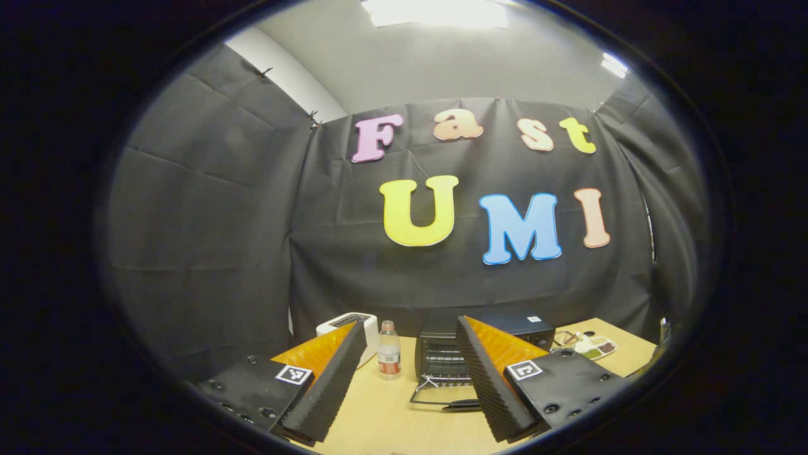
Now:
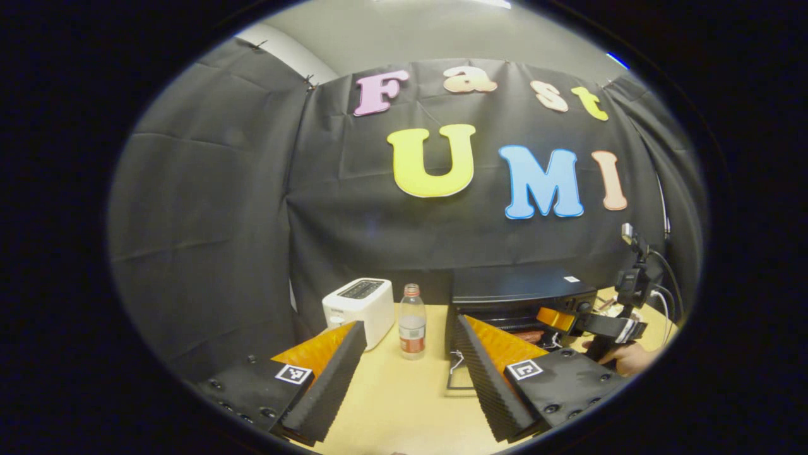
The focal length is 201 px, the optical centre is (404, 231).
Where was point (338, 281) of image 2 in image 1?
[331, 313]
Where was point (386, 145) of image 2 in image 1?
[378, 195]
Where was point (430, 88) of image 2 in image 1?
[421, 135]
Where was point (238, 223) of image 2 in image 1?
[246, 255]
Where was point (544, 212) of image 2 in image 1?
[521, 257]
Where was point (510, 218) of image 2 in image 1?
[488, 264]
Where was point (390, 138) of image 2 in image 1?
[382, 188]
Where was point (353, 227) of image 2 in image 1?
[347, 268]
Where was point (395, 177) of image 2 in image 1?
[385, 227]
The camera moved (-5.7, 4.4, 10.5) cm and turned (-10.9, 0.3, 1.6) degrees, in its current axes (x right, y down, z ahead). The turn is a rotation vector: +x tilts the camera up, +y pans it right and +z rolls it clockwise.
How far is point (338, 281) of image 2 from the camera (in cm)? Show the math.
Match in image 1: (331, 313)
Lens distortion: too large to triangulate
Depth by eye ≈ 84.1 cm
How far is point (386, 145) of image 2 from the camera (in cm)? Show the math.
Match in image 1: (378, 195)
Lens distortion: too large to triangulate
Depth by eye ≈ 77.8 cm
